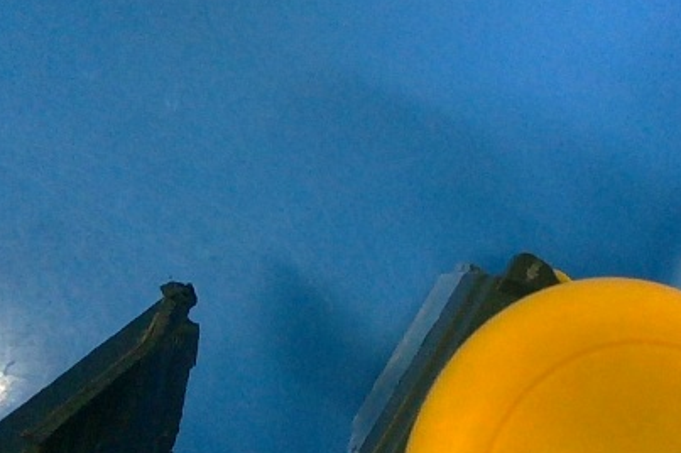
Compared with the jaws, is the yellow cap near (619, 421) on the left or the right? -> right
